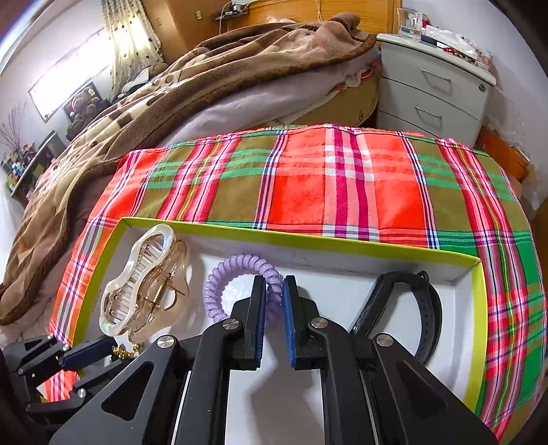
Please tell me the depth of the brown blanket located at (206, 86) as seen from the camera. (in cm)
38.2 cm.

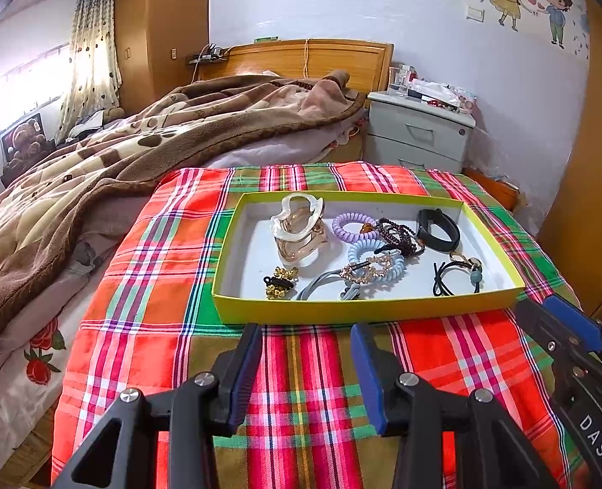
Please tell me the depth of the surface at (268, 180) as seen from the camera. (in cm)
36.7 cm.

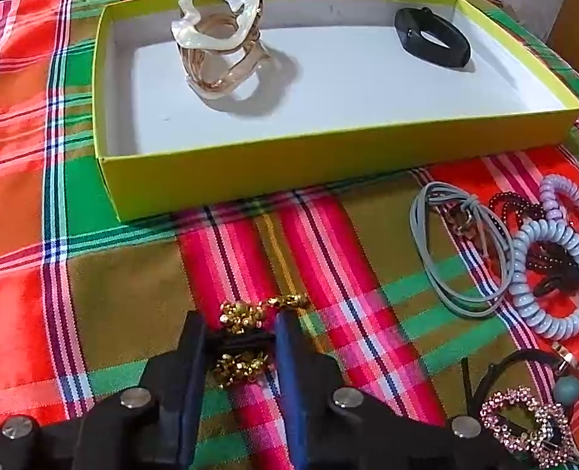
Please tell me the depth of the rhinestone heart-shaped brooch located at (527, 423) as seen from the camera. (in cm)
11.5 cm.

